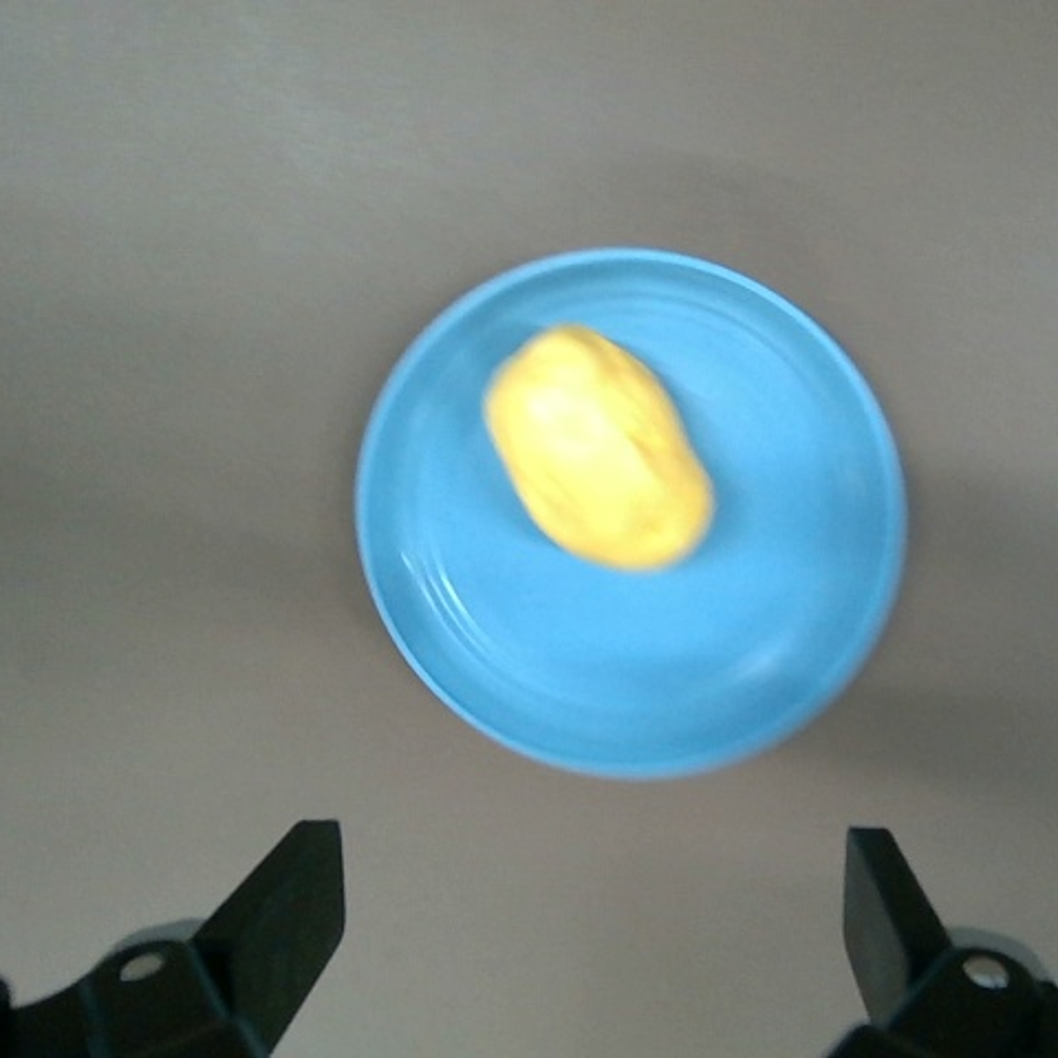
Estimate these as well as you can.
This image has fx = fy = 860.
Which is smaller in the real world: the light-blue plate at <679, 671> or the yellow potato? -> The yellow potato.
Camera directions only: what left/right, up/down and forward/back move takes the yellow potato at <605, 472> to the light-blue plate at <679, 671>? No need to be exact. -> 3cm to the right, 8cm down, 6cm forward.
